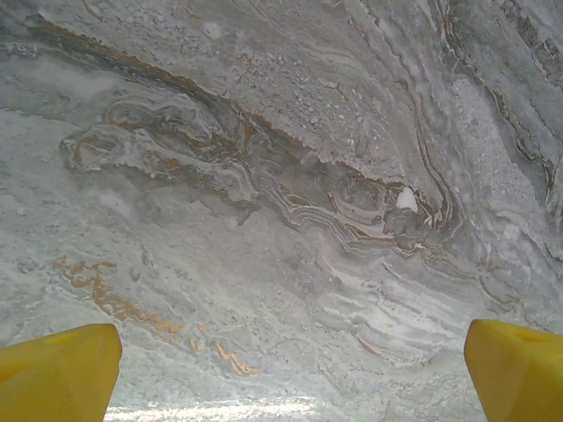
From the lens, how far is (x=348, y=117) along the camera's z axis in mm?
243

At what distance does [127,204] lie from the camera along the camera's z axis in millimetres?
180

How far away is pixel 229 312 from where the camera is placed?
7.89 inches

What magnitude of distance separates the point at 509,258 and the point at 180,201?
0.297m

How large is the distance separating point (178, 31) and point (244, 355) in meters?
0.191

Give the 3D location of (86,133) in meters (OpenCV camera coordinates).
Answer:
(-0.101, -0.040, 0.173)

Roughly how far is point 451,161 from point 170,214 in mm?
229

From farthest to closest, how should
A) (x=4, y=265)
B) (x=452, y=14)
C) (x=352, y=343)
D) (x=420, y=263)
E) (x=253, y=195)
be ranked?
1. (x=452, y=14)
2. (x=420, y=263)
3. (x=352, y=343)
4. (x=253, y=195)
5. (x=4, y=265)

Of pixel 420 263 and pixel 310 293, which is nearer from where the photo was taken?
pixel 310 293

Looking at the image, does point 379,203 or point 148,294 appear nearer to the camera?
point 148,294

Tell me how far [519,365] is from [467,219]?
245 millimetres

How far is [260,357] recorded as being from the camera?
0.208m

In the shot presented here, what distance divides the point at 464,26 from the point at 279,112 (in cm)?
20.7

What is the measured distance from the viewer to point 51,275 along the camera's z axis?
16.4 cm

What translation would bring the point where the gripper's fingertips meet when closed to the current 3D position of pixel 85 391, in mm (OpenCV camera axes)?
(-48, 7, -13)

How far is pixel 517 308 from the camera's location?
31.8 centimetres

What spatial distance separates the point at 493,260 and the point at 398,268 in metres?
0.112

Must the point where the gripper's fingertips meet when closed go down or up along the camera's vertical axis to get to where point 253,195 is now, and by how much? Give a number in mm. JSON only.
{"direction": "up", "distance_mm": 45}

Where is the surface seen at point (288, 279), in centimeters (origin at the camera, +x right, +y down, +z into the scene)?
(0.1, 4.3, 21.8)

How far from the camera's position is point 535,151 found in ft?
1.115

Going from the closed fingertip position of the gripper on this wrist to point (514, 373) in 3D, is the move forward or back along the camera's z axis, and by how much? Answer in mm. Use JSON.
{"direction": "back", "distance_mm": 18}

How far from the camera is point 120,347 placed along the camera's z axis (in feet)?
0.308

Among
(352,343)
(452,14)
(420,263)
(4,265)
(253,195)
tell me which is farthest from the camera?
(452,14)

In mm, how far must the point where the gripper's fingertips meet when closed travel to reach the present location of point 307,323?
135

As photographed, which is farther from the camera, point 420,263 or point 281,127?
point 420,263

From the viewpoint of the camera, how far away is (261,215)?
8.34 inches

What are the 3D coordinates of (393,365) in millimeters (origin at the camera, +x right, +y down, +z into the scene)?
(79, 113, 251)
